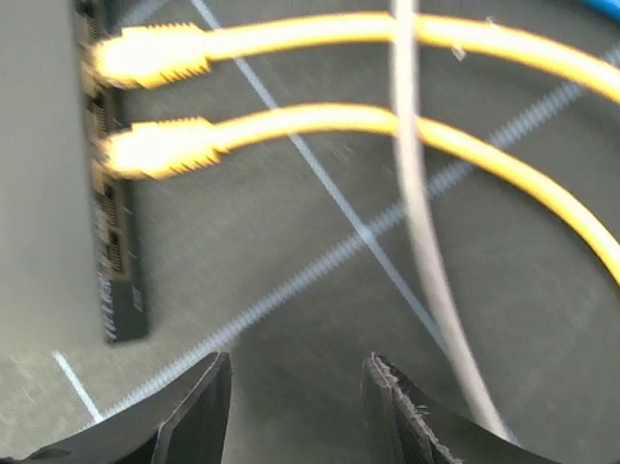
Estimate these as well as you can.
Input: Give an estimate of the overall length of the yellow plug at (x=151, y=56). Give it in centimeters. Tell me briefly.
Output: At its longest, the yellow plug at (x=151, y=56) measures roughly 3.5 centimeters.
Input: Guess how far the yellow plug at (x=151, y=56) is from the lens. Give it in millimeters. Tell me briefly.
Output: The distance between the lens and the yellow plug at (x=151, y=56) is 147 millimeters.
